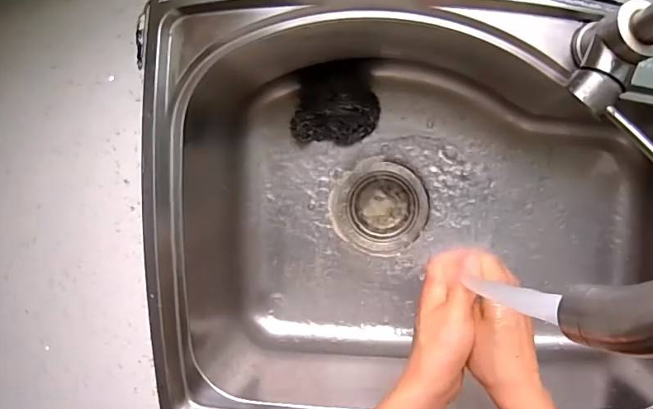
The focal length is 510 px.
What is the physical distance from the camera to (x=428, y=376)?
0.35 metres

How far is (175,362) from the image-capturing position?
0.47 metres

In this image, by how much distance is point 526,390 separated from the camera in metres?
0.34

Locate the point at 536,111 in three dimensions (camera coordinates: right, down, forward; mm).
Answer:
(247, -120, 570)

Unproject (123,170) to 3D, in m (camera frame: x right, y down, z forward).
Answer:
(-0.192, -0.038, 0.458)

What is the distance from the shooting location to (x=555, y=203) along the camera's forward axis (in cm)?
57.3

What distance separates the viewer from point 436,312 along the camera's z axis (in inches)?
14.65

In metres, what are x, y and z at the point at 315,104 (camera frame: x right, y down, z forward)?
(-0.014, -0.117, 0.590)

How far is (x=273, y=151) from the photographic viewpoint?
0.62 metres

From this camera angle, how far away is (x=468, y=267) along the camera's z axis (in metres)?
0.40

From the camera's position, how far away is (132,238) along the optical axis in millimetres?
459

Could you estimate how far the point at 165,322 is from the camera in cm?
46.0
